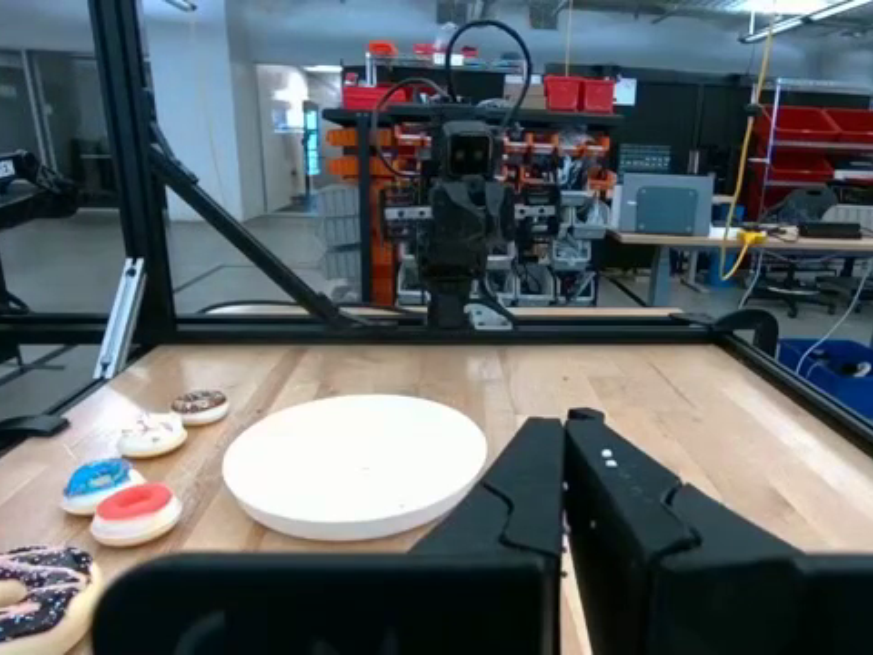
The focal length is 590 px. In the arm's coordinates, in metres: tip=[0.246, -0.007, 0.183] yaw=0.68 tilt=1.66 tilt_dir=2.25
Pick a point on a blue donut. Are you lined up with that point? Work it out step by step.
Blue donut: at (97, 475)
Going straight down, the gripper lands: below the picture
Error right in the picture: about -0.290 m
Error up in the picture: about 0.267 m
Picture right, in the arm's axes = (cos(yaw), sin(yaw)) = (cos(0.68), sin(0.68)) = (0.778, 0.629)
Picture up, in the arm's axes = (-sin(yaw), cos(yaw)) = (-0.629, 0.778)
Move = error right * picture right + error up * picture up = -0.290 * (0.778, 0.629) + 0.267 * (-0.629, 0.778) = (-0.394, 0.025) m
Goal = tip + move = (0.246, -0.007) + (-0.394, 0.025) = (-0.148, 0.018) m
Distance to move = sqrt((-0.394)^2 + 0.025^2) = 0.395 m
Lined up (within 0.02 m)? 0.395 >= 0.02, so no
